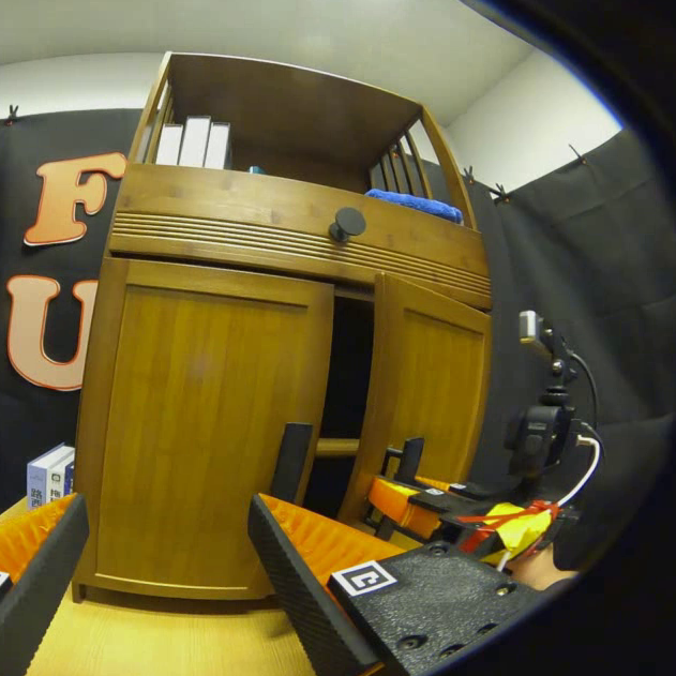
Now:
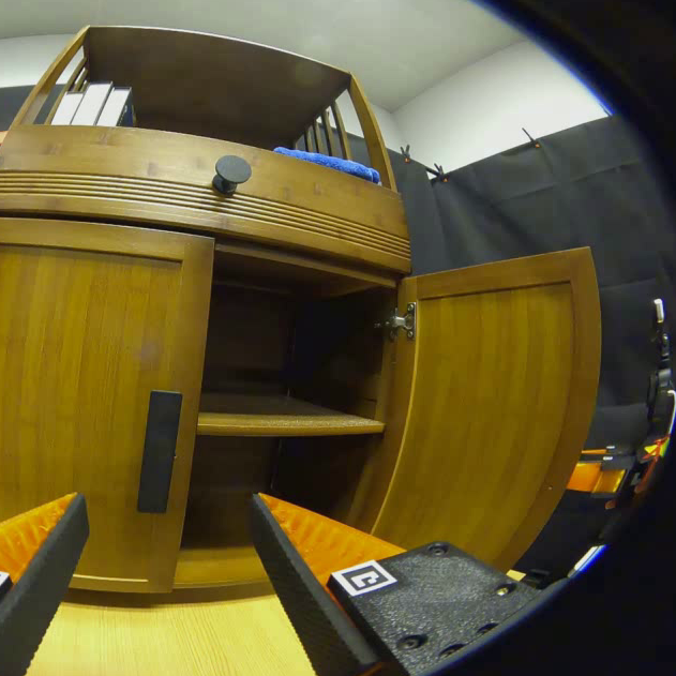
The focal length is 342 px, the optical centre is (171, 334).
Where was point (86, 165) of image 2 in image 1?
[212, 210]
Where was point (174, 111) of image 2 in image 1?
[259, 142]
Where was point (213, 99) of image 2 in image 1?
[297, 129]
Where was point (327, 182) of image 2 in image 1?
[421, 227]
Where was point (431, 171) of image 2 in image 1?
[493, 192]
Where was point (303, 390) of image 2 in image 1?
hidden
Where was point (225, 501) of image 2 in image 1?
hidden
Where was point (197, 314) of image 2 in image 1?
[321, 354]
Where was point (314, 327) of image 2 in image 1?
hidden
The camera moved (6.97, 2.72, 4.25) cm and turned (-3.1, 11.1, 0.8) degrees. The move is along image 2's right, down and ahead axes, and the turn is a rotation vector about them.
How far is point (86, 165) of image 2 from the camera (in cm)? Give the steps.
Match in image 1: (212, 210)
Lens distortion: too large to triangulate
Depth by eye ≈ 33.8 cm
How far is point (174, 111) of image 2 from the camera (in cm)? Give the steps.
Match in image 1: (259, 142)
Lens distortion: too large to triangulate
Depth by eye ≈ 67.5 cm
